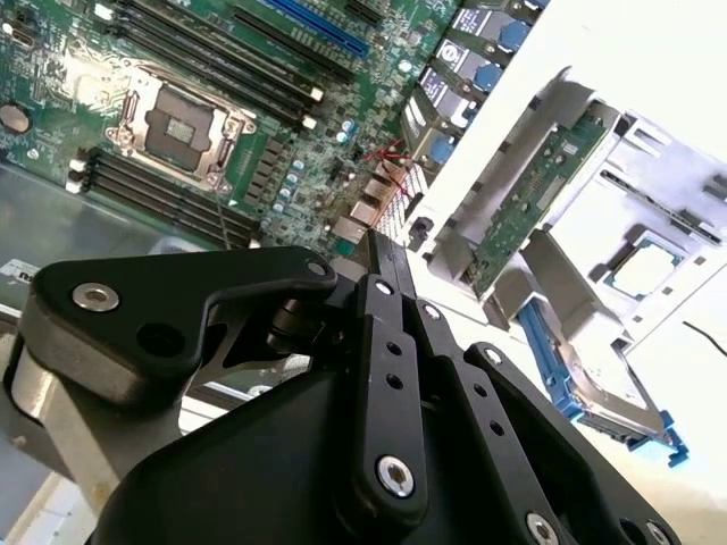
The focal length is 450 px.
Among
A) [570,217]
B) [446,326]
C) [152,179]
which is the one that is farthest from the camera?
[570,217]

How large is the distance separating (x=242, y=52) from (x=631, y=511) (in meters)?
0.334

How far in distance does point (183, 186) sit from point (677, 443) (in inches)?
17.14

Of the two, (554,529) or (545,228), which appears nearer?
(554,529)

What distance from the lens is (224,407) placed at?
28.8 centimetres

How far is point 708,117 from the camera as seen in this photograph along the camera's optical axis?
0.358m

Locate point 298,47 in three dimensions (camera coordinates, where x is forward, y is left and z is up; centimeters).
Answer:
(31.3, 4.5, 15.7)

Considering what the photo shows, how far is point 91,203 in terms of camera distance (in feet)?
1.215

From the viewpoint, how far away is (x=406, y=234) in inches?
8.82

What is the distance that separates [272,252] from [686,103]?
39.3 cm

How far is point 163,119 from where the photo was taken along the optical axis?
33.7 cm

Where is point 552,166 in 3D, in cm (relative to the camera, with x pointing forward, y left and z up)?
(32.5, -13.8, 7.7)

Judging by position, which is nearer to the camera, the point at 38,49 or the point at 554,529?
the point at 554,529

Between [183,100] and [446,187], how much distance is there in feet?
0.743

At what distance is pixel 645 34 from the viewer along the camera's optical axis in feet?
1.075

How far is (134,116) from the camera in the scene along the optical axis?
33.6 cm

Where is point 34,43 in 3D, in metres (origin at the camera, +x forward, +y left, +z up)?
(0.313, 0.230, 0.160)

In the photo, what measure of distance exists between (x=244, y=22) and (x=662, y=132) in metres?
0.323

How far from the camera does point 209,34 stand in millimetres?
309

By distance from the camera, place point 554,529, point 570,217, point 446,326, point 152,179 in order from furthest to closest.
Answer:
point 570,217 → point 152,179 → point 446,326 → point 554,529

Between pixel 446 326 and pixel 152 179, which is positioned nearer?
pixel 446 326

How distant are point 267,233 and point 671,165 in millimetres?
345

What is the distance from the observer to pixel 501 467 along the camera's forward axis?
7.2 cm
